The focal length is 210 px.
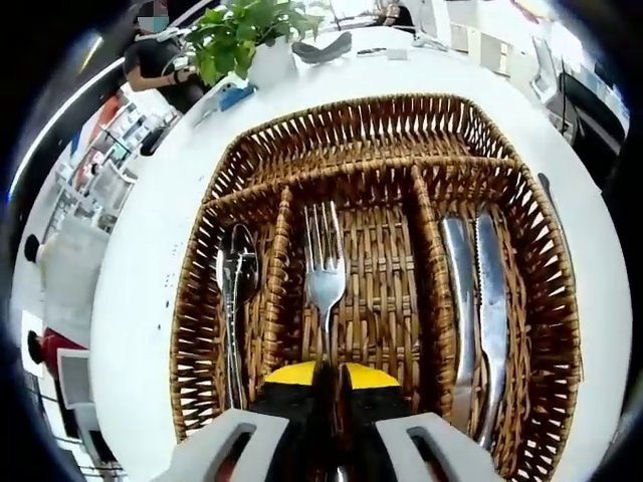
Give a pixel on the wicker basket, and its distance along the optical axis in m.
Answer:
[374,129], 0.181 m

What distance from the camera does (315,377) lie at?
3.42 inches

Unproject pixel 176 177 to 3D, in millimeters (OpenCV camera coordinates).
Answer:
(-321, -169, 321)

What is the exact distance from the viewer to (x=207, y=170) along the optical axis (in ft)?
0.91

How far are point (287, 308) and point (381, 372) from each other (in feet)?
0.21

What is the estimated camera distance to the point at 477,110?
11.9 centimetres

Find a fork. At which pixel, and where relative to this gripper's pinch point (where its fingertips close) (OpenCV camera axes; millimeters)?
[325, 269], offset (-3, -44, 16)

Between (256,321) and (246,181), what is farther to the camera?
(246,181)

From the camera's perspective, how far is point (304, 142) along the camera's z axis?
0.645 ft

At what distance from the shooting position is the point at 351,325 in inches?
5.09

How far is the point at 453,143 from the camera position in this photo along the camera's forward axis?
16.3 centimetres

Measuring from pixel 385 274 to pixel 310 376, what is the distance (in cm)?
7.9

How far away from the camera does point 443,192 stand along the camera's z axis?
0.13 meters

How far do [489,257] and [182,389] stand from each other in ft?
0.80

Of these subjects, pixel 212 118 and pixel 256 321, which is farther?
pixel 212 118

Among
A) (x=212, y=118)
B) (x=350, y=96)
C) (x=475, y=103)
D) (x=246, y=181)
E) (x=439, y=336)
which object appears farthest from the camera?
(x=212, y=118)

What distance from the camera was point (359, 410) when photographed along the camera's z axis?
63 millimetres

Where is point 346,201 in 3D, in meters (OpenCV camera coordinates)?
(0.009, -0.042, 0.149)

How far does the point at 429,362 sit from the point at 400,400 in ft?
0.16
